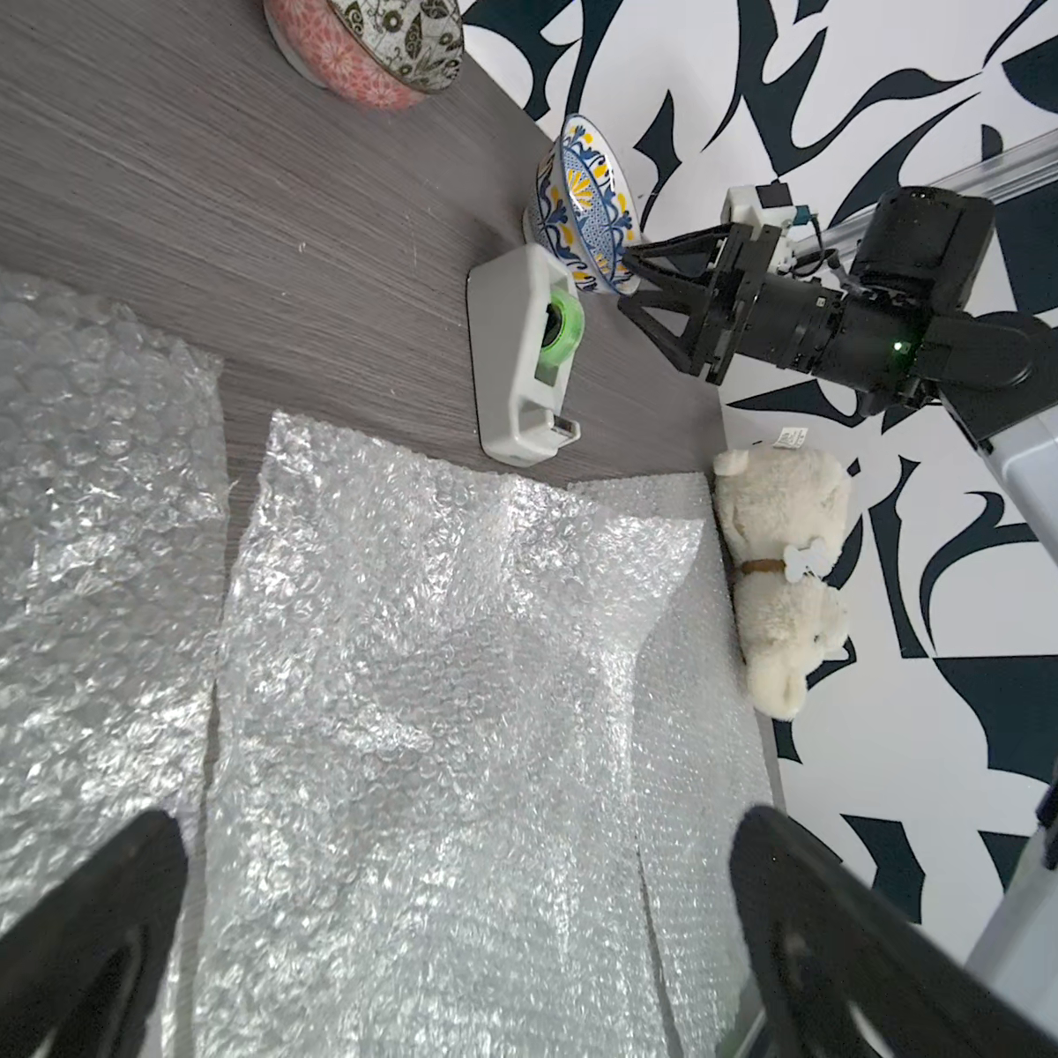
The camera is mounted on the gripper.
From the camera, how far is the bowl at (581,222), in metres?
Approx. 0.403 m

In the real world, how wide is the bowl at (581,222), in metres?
Approx. 0.084 m

